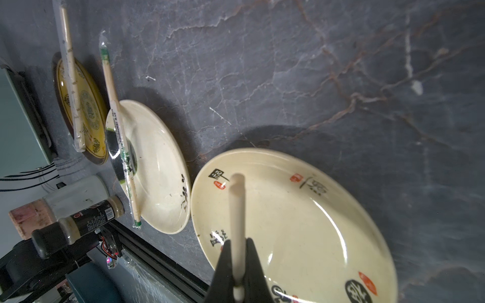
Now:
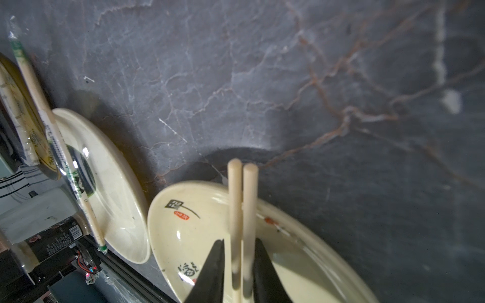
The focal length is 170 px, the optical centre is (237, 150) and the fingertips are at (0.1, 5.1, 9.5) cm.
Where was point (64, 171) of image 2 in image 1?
[114, 154]
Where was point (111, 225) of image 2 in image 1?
[147, 203]
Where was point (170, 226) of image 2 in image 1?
[208, 195]
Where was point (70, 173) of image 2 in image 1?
[124, 153]
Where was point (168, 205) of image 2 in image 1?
[211, 175]
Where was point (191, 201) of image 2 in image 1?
[232, 169]
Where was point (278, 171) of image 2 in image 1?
[304, 142]
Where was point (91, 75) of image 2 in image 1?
[153, 75]
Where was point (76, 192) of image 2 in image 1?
[125, 170]
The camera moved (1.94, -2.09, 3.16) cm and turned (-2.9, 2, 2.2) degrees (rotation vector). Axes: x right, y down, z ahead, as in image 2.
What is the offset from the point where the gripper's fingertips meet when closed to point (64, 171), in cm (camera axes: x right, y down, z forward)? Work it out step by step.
In image 1: (114, 154)
Lens distortion: small
Without the rotation = (114, 154) rotated by (2.9, -2, -2.2) degrees = (105, 150)
Parallax in x = 105 - 64 = 41 px
Pixels from centre = 105 - 237 = -132 px
Depth = (focal length × move right - pixels from centre × move ahead) / parallax = (170 × 1.94 - (-132) × 3.16) / 41 = (329.8 - (-417.12)) / 41 = 746.92 / 41 = 18.2 cm
Right of the camera ≈ -18.7 cm
Down from the camera ≈ 2.1 cm
From the fingertips = (right, down, depth) - fingertips = (-18.7, 2.1, 18.2) - (0.1, 5.1, 9.5) = (-18.8, -3.0, 8.7) cm
Between the fingers? no
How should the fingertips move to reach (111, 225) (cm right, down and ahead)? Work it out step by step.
In image 1: (147, 203)
Lens distortion: small
Without the rotation = (147, 203) rotated by (2.9, -2, -2.2) degrees = (143, 198)
Parallax in x = 143 - 111 = 32 px
Pixels from centre = 143 - 237 = -94 px
Depth = (focal length × move right - pixels from centre × move ahead) / parallax = (170 × 1.94 - (-94) × 3.16) / 32 = (329.8 - (-297.04)) / 32 = 626.84 / 32 = 19.6 cm
Right of the camera ≈ -14.6 cm
Down from the camera ≈ 8.0 cm
From the fingertips = (right, down, depth) - fingertips = (-14.6, 8.0, 19.6) - (0.1, 5.1, 9.5) = (-14.7, 2.9, 10.1) cm
Between the fingers? no
